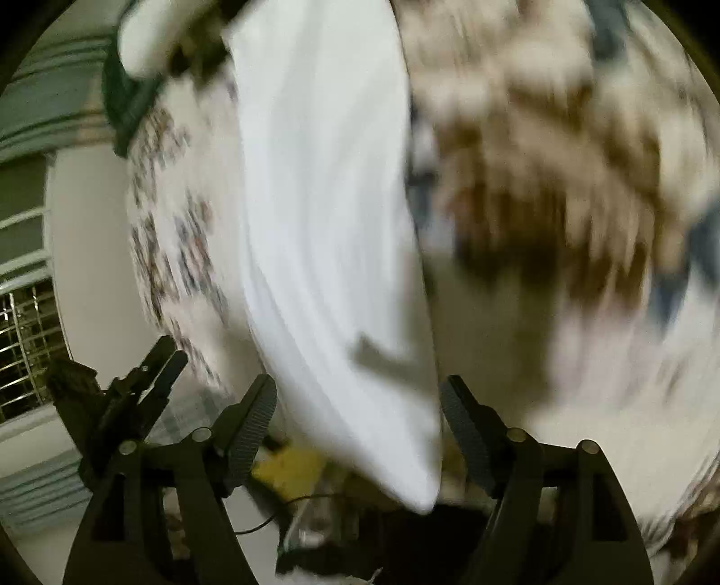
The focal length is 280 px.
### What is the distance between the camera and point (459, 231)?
191 millimeters

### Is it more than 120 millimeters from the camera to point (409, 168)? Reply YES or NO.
YES

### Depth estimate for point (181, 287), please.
613 millimeters

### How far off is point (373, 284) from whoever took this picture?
251 millimeters

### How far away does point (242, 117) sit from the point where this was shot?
313 millimeters

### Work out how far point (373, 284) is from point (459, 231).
93 millimeters

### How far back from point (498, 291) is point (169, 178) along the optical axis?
360 millimeters

